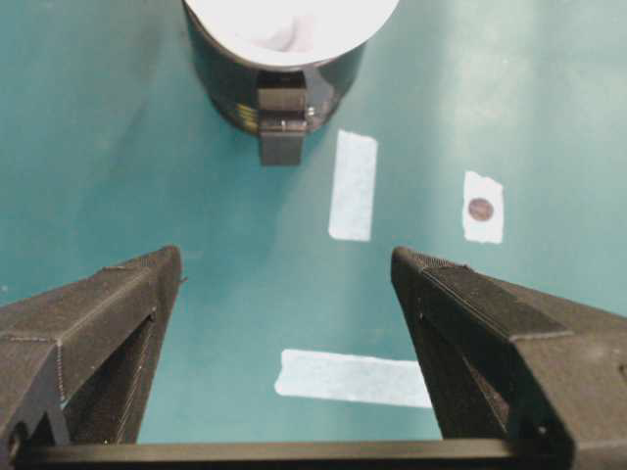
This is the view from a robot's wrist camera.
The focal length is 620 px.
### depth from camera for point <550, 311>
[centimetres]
Roughly 9.6 cm.

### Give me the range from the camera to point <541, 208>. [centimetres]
Roughly 28.2 cm.

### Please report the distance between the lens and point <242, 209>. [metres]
Roughly 0.272 m.

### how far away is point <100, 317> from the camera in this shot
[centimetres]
Roughly 9.8 cm.

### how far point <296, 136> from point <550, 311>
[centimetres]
Roughly 13.5 cm.

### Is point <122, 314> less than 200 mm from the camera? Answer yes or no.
Yes.

